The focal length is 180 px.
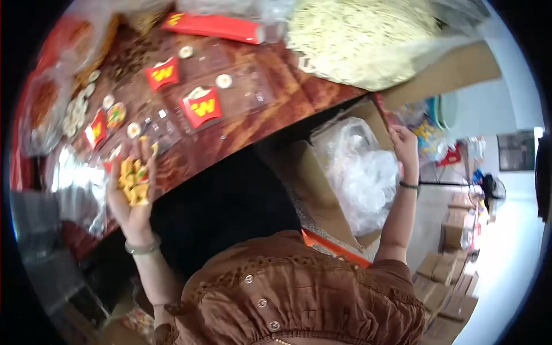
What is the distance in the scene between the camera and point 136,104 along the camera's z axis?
0.265 metres

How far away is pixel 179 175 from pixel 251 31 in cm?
40.5

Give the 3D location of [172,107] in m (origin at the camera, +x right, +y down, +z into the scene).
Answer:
(-0.222, -0.141, 0.296)

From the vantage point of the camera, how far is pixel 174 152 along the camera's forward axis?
30.4 cm

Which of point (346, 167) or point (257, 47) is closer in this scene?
point (257, 47)

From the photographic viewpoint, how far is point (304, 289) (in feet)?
0.589

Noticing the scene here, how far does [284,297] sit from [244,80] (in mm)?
410

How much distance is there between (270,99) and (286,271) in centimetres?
34.3

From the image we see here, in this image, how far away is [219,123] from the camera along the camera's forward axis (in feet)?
1.115

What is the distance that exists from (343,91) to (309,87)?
123 mm

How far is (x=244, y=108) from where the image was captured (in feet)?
1.165

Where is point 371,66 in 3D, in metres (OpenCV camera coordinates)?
(0.249, -0.299, 0.366)

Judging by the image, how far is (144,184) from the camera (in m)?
0.198

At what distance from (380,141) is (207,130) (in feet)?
3.019

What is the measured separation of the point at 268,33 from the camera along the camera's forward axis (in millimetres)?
361

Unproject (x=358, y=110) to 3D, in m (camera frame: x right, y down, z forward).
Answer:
(0.441, -0.371, 0.882)

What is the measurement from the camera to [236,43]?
0.347m

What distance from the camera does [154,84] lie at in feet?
0.905

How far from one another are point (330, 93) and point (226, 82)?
0.914 ft
